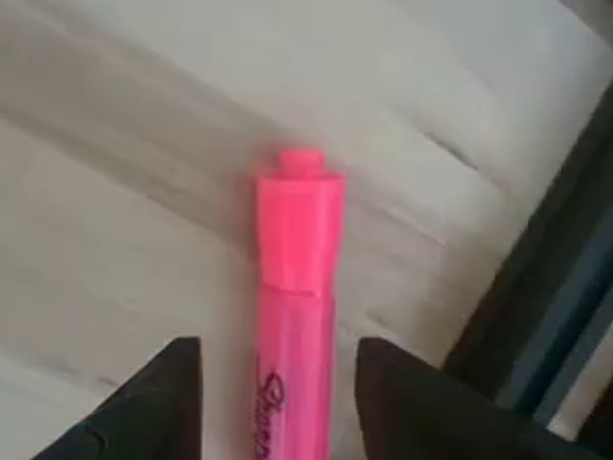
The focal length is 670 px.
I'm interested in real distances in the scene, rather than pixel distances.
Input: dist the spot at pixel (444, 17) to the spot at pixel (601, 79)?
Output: 5 centimeters
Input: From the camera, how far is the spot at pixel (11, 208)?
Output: 13 centimeters
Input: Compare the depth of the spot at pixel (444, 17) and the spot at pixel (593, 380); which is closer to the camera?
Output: The spot at pixel (444, 17)
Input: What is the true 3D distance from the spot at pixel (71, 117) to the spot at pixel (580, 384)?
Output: 16 centimeters
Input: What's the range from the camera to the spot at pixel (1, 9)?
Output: 12 centimeters
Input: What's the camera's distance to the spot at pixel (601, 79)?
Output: 18 centimeters
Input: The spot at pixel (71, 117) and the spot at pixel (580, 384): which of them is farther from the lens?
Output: The spot at pixel (580, 384)
